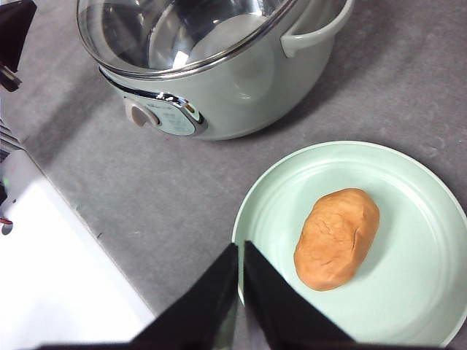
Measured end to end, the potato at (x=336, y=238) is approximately 9.2 cm.
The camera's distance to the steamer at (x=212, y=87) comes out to 27.7 cm.
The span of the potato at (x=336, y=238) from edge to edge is 5.6 cm.
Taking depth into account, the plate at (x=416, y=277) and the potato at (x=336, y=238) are 8.2 cm apart.
